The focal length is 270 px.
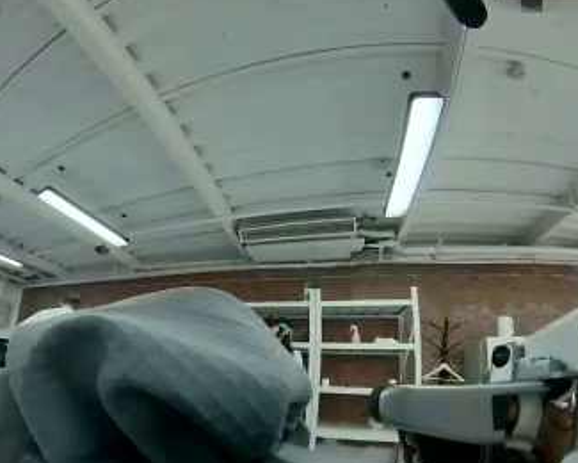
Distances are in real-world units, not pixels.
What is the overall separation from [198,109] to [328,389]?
2.652 metres

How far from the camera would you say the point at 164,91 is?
175.3 centimetres

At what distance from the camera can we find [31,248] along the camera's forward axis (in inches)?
135.03

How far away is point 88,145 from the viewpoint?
78.43 inches

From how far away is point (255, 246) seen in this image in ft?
10.610

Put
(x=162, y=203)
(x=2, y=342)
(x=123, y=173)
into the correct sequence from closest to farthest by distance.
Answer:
(x=2, y=342) < (x=123, y=173) < (x=162, y=203)

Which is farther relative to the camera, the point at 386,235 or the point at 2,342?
the point at 386,235

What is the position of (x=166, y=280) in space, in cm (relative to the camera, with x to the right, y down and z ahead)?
(-185.3, 70.4, 377.8)

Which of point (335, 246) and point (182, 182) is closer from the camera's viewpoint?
point (182, 182)

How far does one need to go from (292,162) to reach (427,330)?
2.373 meters

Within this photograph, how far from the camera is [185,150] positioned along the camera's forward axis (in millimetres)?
2108

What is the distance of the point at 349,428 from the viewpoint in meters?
2.385

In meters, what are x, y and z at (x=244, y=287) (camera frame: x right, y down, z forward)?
(-0.577, 0.743, 3.558)

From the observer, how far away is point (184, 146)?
81.83 inches

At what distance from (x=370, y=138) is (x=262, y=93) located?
3.042 ft

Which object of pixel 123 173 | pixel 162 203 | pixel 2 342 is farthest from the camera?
pixel 162 203

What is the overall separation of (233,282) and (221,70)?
2.630 metres

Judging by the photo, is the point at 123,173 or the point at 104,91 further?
the point at 123,173

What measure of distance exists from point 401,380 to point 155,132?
3.336 metres

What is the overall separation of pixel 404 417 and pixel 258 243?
303.1 cm

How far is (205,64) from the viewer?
64.95 inches

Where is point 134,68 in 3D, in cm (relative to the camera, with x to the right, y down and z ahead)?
(-88.3, -111.0, 149.4)

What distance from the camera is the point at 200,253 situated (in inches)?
154.37
